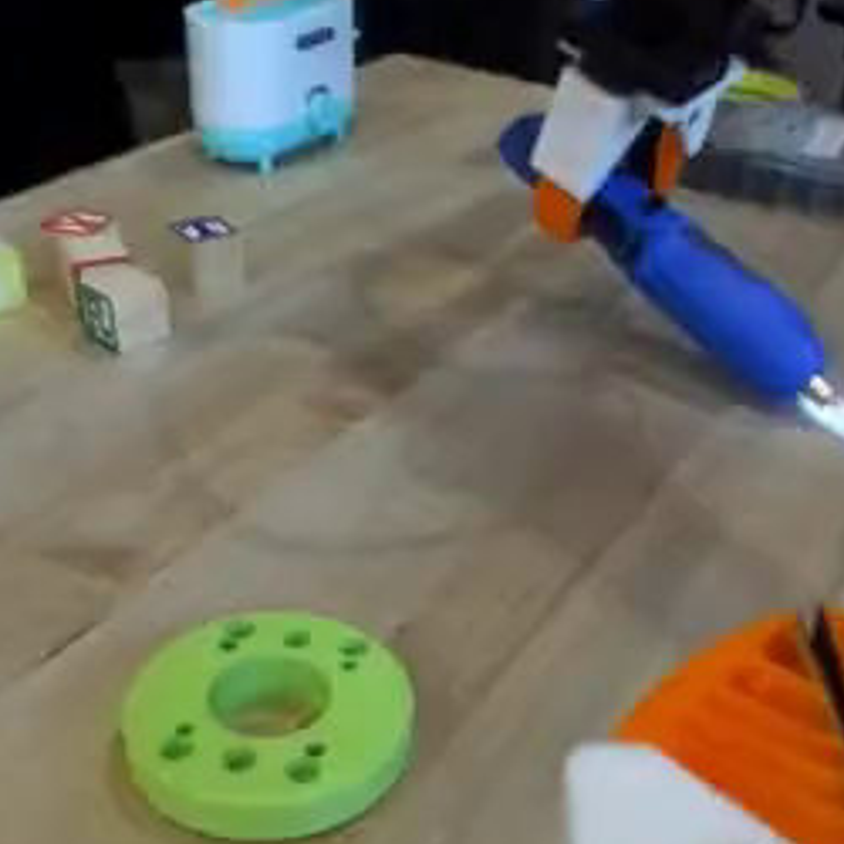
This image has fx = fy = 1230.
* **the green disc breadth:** 0.085m
